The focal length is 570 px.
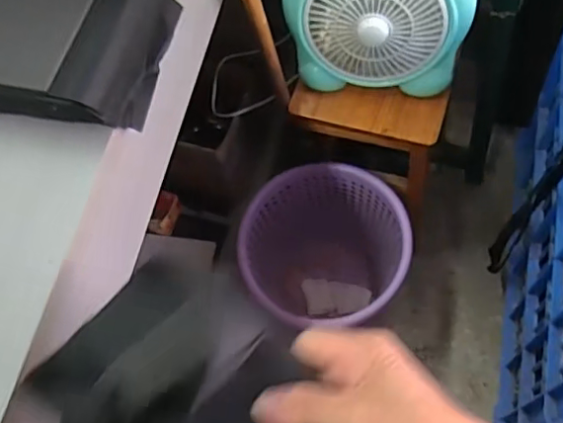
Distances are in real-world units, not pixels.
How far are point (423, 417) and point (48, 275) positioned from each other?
0.302m

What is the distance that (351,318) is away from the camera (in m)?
0.882

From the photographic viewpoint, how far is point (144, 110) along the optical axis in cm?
52.4

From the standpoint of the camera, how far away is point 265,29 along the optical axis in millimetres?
723

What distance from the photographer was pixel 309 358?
351mm

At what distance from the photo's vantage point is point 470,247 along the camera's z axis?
1.170m

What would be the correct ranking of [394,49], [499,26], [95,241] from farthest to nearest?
[499,26]
[394,49]
[95,241]

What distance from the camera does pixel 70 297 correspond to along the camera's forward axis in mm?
469

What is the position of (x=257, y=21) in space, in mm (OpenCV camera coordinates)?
(-30, -237, 714)

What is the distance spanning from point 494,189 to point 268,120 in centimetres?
51.6

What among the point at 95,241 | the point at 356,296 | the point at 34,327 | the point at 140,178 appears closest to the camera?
the point at 34,327

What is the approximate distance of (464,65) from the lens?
3.754ft

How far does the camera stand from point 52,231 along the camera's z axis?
0.466 metres

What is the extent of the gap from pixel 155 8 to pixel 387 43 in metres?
0.339

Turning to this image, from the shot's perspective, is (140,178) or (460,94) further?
(460,94)

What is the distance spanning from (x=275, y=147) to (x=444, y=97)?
0.344 meters

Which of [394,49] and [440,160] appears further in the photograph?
[440,160]

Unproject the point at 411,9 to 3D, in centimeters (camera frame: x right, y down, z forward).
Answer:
(16.2, -25.2, 71.3)

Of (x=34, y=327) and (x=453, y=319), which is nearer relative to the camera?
(x=34, y=327)

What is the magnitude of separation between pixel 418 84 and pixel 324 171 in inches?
9.13

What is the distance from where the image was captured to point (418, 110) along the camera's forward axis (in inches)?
32.48

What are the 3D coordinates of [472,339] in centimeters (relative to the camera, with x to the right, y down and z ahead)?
(36.2, 24.3, 108.5)

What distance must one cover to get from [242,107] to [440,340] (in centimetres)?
57.4
